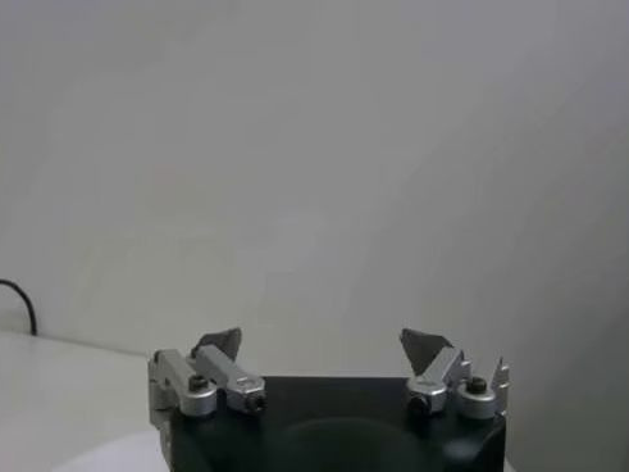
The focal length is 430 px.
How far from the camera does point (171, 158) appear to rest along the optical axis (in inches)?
23.16

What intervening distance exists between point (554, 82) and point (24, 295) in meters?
0.79

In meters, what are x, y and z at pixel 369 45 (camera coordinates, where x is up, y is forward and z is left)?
(0.250, 0.561, -0.072)

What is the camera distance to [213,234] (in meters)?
0.59

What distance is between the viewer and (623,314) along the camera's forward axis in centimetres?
57.5

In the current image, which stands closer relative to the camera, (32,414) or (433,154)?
(32,414)

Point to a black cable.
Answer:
(7, 282)

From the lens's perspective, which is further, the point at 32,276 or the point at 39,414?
the point at 32,276

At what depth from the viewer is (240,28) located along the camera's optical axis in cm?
56.9

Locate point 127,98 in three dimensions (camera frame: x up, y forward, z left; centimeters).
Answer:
(19.2, 58.4, 26.1)

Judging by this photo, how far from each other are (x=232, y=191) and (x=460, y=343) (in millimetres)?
379

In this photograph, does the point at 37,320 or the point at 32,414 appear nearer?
the point at 32,414

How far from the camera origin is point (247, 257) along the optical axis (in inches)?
23.38

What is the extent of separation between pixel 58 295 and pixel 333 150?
454mm

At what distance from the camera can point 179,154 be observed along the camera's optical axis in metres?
0.59

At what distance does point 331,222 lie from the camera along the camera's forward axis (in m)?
0.58

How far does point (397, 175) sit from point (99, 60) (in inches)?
17.39

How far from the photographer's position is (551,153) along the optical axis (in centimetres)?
56.2
